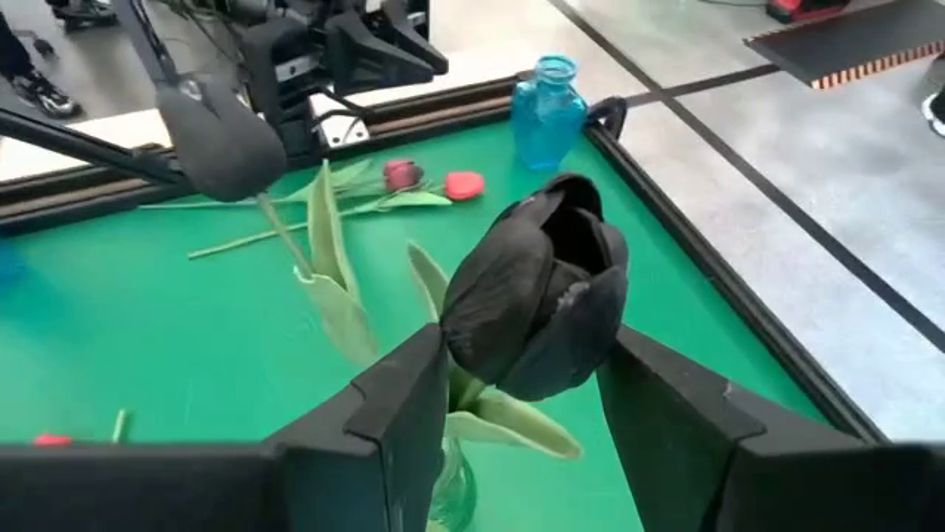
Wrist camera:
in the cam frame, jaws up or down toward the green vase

down

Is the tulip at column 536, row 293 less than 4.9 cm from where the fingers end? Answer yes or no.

Yes

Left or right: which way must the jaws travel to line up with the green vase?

left

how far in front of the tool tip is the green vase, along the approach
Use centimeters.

13.6

